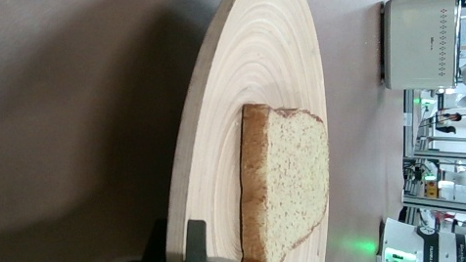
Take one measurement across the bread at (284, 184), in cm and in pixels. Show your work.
Physical size ≈ 10.7 cm
Edge pixels: (284, 109), (284, 258)
Size in pixels = 258 - 109 = 149 px
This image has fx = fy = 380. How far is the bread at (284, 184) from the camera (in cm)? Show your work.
Distance = focal length * physical size / size in pixels = 380 * 10.7 / 149 = 27.3 cm
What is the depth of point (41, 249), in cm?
16.1
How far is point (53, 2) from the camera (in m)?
0.164
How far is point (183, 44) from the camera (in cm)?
24.7
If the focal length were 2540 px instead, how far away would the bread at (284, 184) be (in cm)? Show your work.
Distance = focal length * physical size / size in pixels = 2540 * 10.7 / 149 = 182.4 cm
